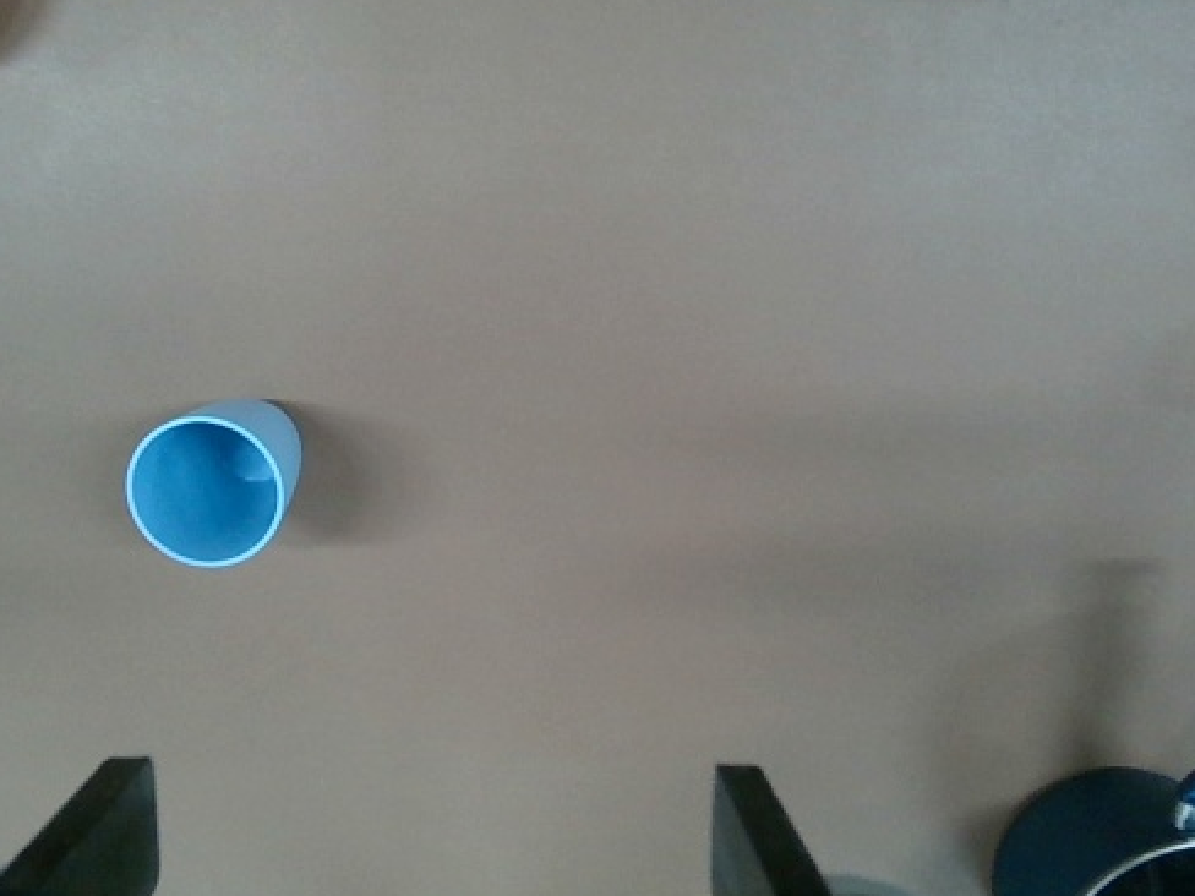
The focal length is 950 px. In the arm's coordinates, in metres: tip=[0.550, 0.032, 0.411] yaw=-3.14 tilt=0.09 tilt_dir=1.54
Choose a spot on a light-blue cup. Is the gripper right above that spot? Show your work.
Light-blue cup: pixel (214, 476)
Where the gripper would land: (482, 398)
Offset right in the image ≈ -0.156 m
Offset up in the image ≈ -0.040 m
Image right, in the arm's axes = (cos(yaw), sin(yaw)) = (cos(-3.14), sin(-3.14)) = (-1.000, -0.002)
Image up, in the arm's axes = (-sin(yaw), cos(yaw)) = (0.002, -1.000)
Move = offset right × image right + offset up × image up = -0.156 × (-1.000, -0.002) + (-0.040) × (0.002, -1.000) = (0.156, 0.040) m
New position = tip + move = (0.550, 0.032) + (0.156, 0.040) = (0.706, 0.072) m
Distance to move = √(0.156² + 0.040²) = 0.161 m
Lined up (within 0.02 m)? 0.161 ≥ 0.02, so no
